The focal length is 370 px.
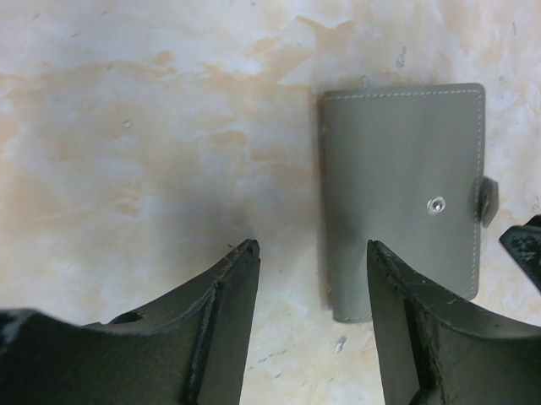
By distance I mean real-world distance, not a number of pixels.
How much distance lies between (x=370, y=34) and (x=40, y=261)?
0.158m

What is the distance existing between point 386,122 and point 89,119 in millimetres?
110

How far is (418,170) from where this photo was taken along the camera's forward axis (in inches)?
6.01

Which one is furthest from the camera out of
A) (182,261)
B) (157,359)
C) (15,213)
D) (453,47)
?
(453,47)

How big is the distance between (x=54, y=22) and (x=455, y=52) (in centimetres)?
17.8

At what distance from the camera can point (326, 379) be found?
0.183 m

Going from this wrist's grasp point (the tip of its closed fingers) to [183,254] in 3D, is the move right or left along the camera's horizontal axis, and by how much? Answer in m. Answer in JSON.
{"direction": "left", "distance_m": 0.050}

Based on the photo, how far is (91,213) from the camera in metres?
0.130

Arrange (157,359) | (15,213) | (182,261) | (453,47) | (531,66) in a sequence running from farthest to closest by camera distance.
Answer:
(531,66) > (453,47) > (182,261) > (15,213) > (157,359)

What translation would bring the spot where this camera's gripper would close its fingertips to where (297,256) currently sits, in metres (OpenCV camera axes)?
(-0.004, 0.005, 0.016)

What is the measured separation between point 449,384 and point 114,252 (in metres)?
0.115

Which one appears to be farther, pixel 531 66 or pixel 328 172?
pixel 531 66

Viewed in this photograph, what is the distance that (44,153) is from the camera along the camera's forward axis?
0.403 ft

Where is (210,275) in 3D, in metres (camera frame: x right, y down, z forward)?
(-0.017, 0.021, 0.106)

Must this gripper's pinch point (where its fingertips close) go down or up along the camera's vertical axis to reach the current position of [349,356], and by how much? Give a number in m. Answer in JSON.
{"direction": "down", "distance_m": 0.061}

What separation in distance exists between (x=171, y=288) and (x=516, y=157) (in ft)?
0.712

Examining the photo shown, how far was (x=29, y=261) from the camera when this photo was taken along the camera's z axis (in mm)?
126

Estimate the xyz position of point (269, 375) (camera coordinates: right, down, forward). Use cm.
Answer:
(0.0, 8.0, 16.9)

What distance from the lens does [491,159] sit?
0.208 metres

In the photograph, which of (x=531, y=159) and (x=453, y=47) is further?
(x=531, y=159)

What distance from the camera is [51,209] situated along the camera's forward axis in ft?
0.413

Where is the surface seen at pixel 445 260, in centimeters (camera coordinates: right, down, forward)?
(8.3, 2.7, 16.3)

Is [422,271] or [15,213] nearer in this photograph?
[15,213]

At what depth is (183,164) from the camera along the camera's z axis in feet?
0.458

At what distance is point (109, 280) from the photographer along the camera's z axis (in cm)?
13.6

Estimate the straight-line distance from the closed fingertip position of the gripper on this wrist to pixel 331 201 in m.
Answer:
0.024

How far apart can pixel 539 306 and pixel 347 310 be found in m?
0.194
